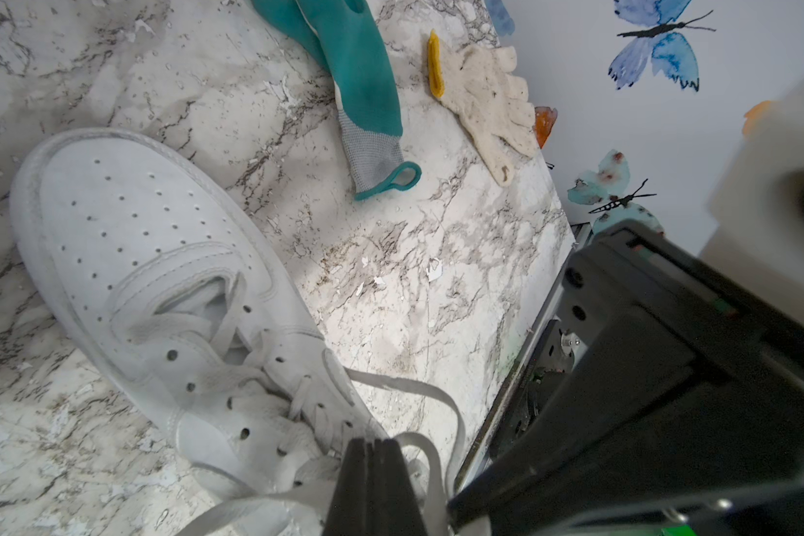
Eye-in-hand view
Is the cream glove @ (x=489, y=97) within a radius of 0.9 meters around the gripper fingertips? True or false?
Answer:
True
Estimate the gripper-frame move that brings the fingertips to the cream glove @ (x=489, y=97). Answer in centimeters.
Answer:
Right 14.2 centimeters, up 8.2 centimeters, forward 36.5 centimeters
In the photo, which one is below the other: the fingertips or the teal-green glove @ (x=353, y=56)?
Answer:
The fingertips
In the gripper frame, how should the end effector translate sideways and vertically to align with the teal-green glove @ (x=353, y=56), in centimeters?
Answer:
Left 1.2 centimeters, up 10.9 centimeters
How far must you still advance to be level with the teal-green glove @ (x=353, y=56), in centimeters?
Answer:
21.5 centimeters
